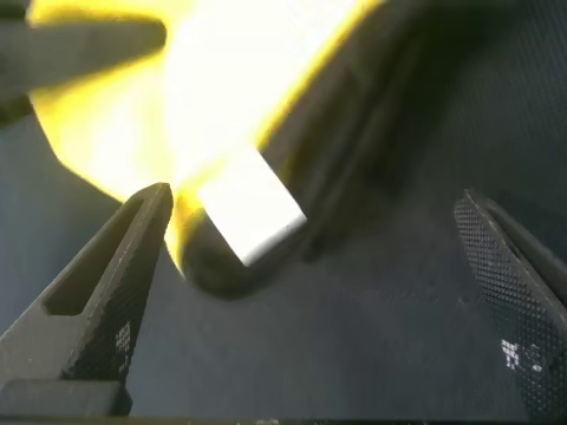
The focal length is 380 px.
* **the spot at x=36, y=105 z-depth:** 167mm.
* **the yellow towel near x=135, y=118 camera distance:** 167mm.
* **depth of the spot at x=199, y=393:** 210mm.
